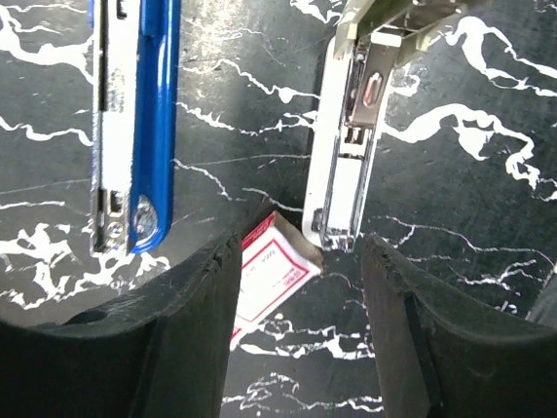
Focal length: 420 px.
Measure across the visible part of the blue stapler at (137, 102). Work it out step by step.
Actual size ≈ 3.5 cm
Edge pixels: (93, 101), (174, 103)
Apparent size = √((174 - 93)² + (103 - 101)²) = 81 px
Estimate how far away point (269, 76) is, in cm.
19.7
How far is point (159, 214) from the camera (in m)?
0.206
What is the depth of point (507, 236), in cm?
23.4
